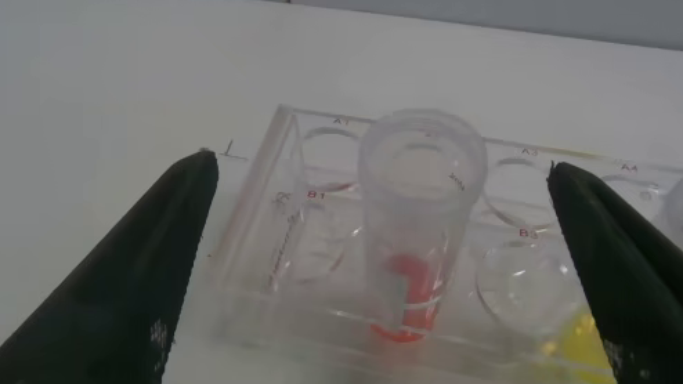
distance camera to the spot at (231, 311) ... 8.4in
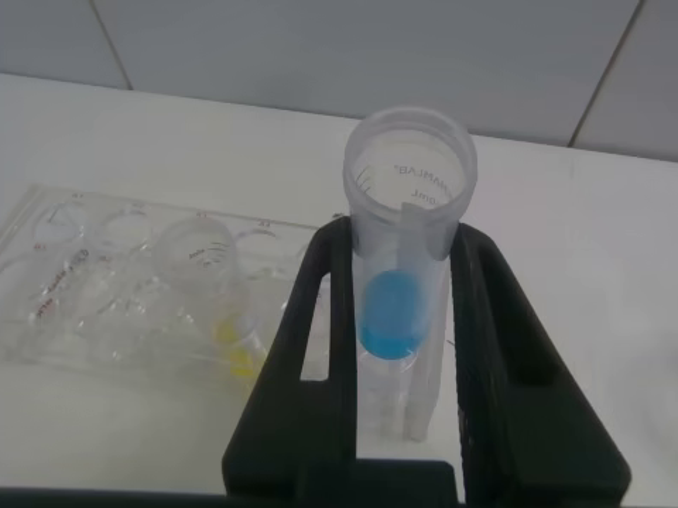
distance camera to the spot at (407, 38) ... 13.4in
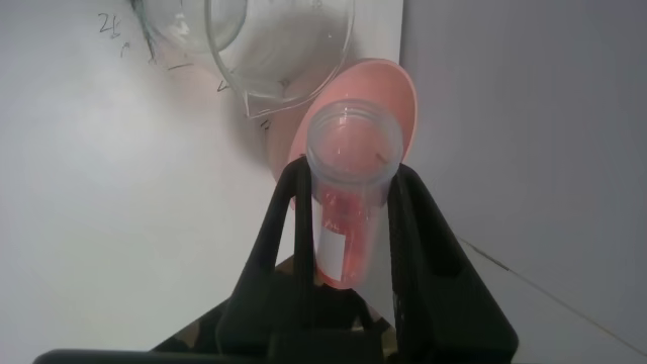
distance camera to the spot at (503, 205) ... 14.0in
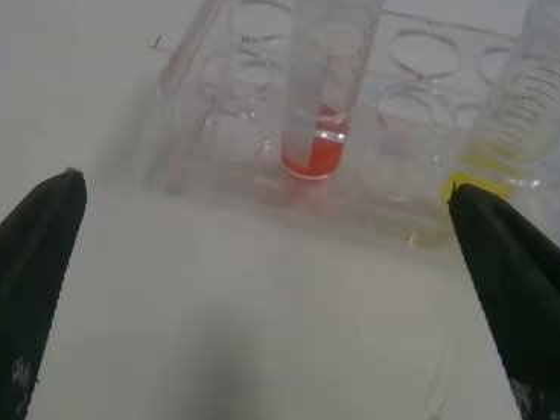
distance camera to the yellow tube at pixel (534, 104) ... 6.8in
